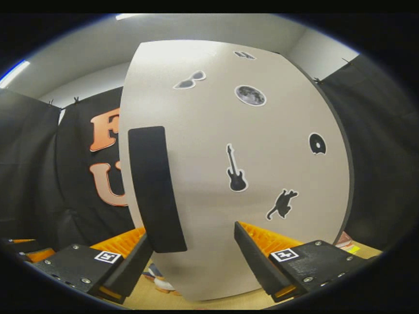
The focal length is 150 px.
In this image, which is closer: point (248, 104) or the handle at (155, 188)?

handle at (155, 188)

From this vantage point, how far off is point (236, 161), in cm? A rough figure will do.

15

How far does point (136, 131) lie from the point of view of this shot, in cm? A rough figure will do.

11

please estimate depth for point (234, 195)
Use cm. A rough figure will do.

15

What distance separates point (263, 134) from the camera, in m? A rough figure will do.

0.16

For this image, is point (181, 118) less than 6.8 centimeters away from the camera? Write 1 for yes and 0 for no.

0

